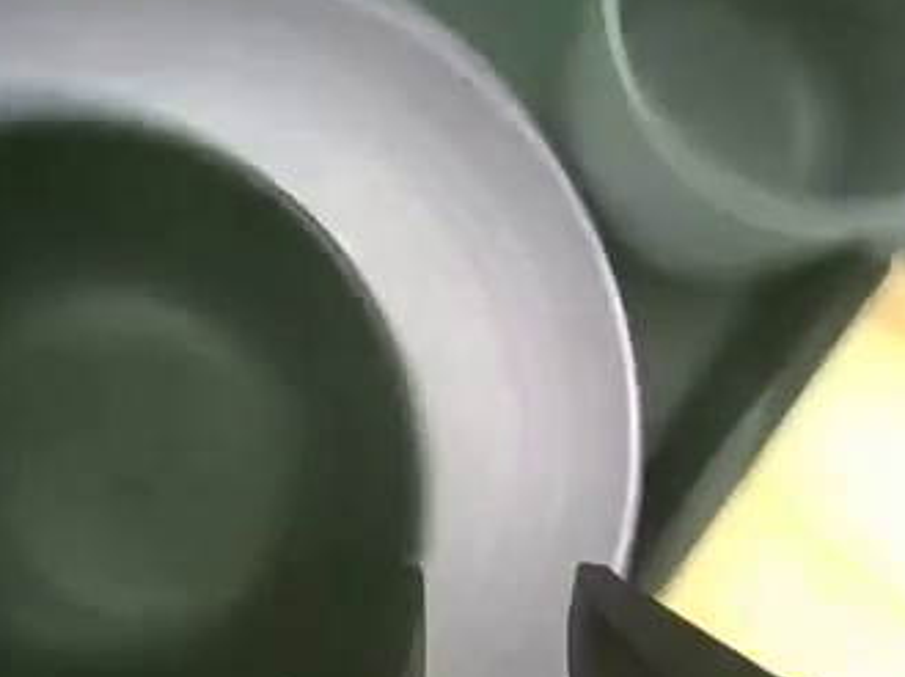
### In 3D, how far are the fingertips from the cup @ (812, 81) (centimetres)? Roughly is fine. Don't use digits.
twenty-one centimetres

